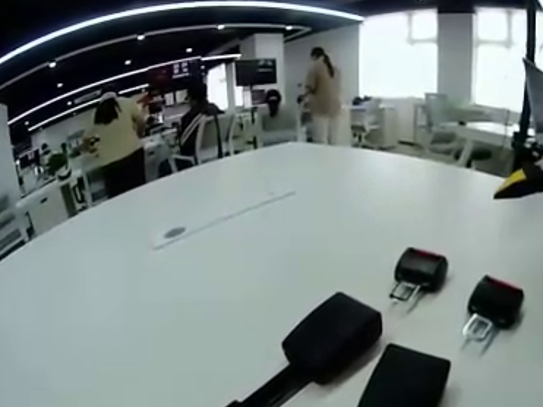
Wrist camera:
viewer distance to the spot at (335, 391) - 19.7 cm
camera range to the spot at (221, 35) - 550.2 cm
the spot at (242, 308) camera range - 31.5 cm
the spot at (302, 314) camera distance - 29.0 cm
